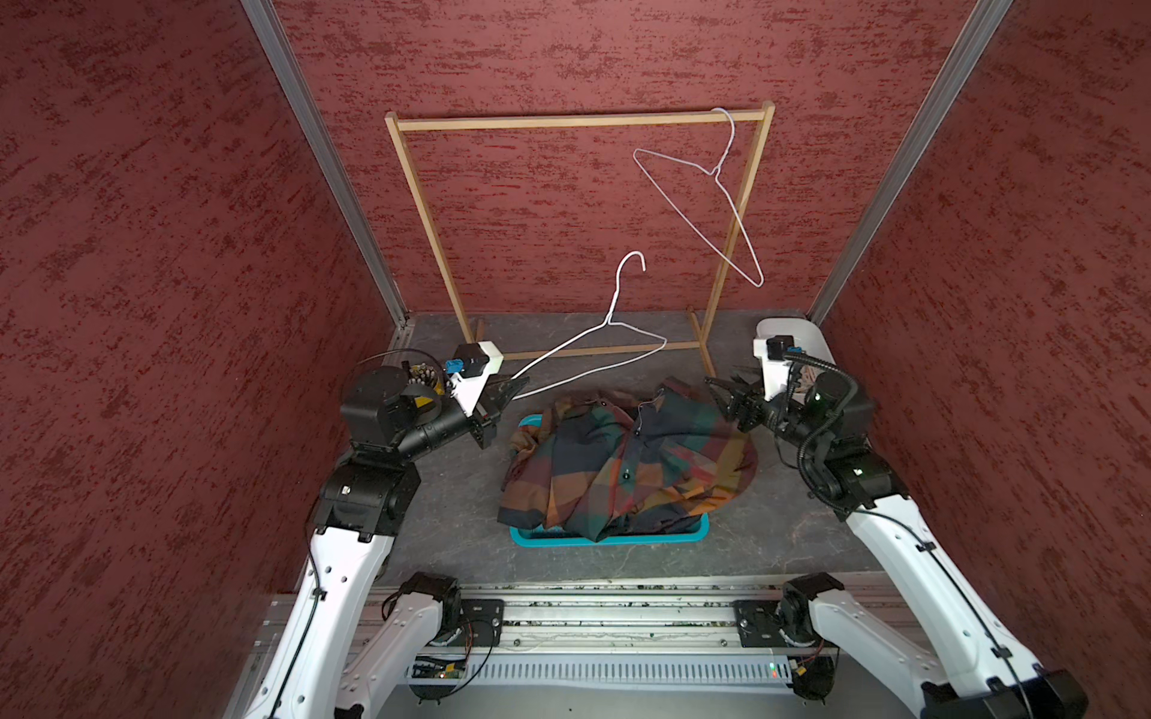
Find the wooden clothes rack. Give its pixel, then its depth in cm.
(401, 122), 67.3 cm
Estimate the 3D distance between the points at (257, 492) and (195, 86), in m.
0.623
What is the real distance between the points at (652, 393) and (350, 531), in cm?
53.6
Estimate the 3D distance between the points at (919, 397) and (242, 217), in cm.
128.4
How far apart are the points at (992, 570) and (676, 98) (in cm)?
98.7
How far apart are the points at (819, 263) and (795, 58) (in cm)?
51.4
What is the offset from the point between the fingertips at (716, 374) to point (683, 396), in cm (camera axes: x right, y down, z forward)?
-3.8, 4.4, 7.1
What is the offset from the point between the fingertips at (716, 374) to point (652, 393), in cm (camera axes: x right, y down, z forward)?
-9.2, 4.1, 9.7
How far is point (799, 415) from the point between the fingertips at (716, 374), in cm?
15.2
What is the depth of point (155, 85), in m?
0.558
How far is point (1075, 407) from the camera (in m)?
0.604
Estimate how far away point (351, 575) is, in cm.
41.3
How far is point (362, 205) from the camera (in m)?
1.005
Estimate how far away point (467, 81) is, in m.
0.794
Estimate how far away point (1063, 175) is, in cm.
61.5
